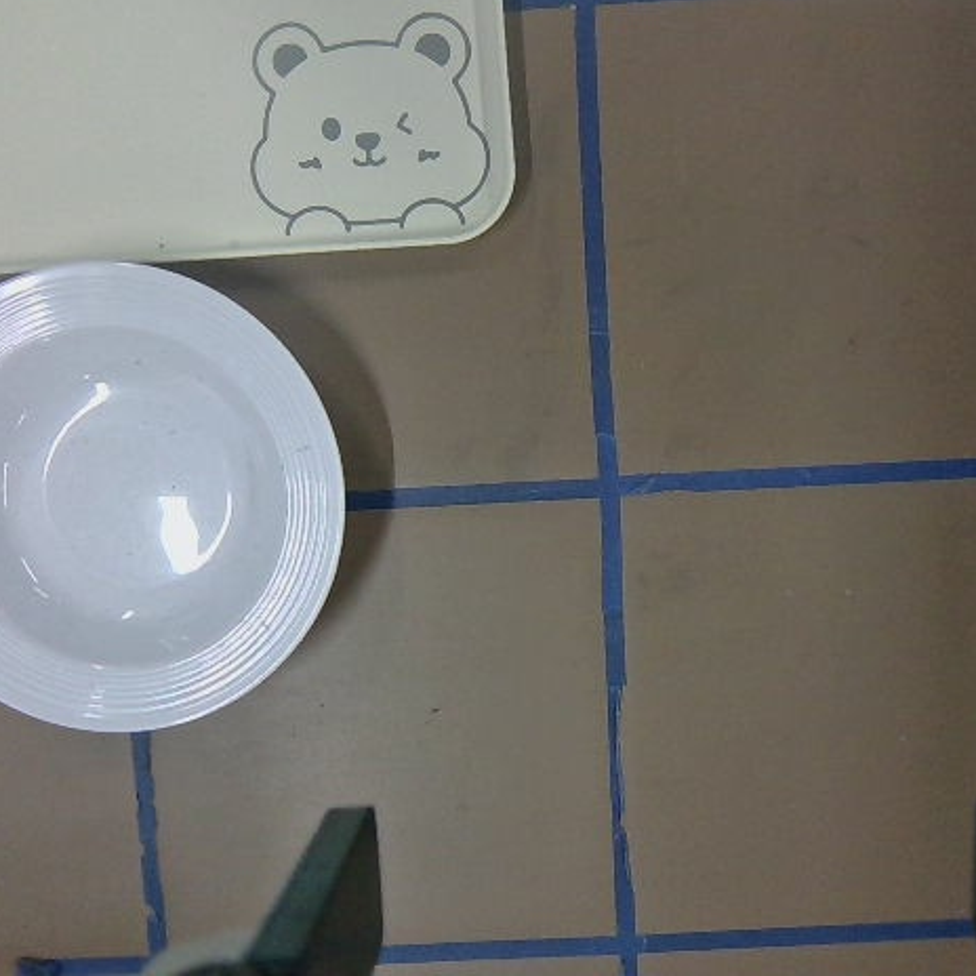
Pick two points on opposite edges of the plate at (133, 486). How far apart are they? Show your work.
Physical span ≈ 22.1 cm
Edge pixels: (132, 266), (132, 730)
Apparent span = 730 - 266 = 464 px
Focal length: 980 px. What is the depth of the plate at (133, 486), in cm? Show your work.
Depth = focal length · physical span / apparent span = 980 · 22.1 / 464 = 46.7 cm
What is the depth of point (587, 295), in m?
0.483
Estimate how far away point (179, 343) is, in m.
0.460
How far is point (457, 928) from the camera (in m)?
0.508
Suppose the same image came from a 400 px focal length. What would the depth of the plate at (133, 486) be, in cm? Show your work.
Depth = focal length · physical span / apparent span = 400 · 22.1 / 464 = 19.1 cm
